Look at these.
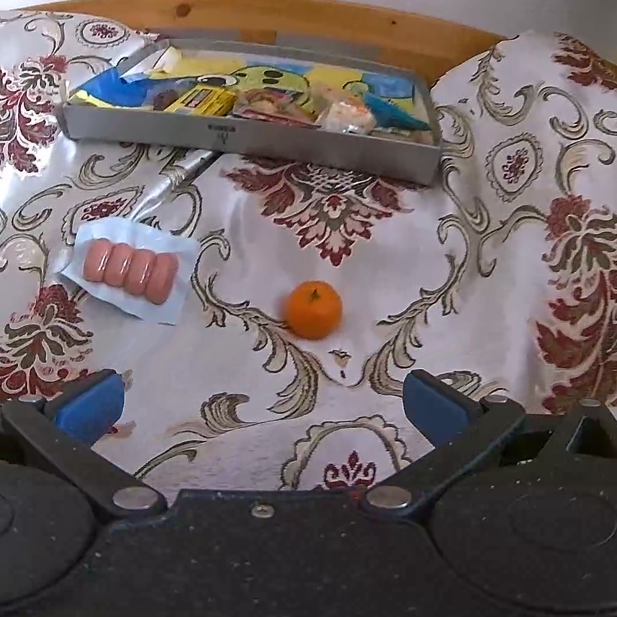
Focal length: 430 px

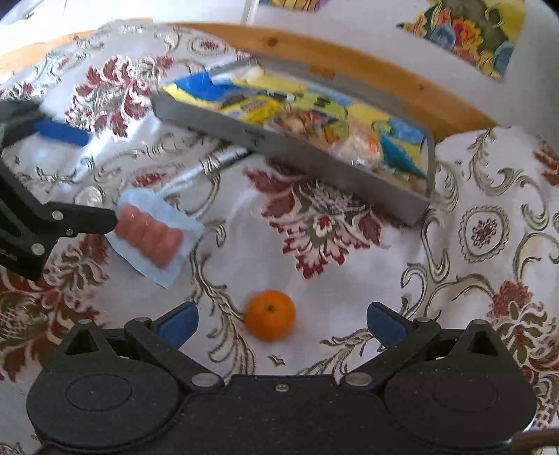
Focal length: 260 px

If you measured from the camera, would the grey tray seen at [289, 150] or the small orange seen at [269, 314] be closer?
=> the small orange
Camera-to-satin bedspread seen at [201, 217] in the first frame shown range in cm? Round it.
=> 32 centimeters
